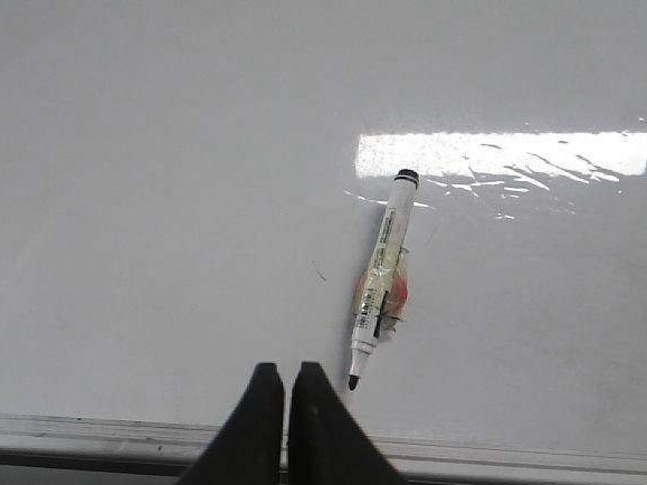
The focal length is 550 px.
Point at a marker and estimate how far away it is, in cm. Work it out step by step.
Position in the image: (380, 278)
Edges: (349, 385), (411, 170)
Span in pixels = sqrt((411 - 349)**2 + (385 - 170)**2) = 224 px
True span ~ 13.2 cm
Depth = focal length * true span / span in pixels = 550 * 13.2 / 224 = 32.4 cm
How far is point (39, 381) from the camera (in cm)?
31.6
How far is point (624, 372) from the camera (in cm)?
32.4
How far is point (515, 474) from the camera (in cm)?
30.1
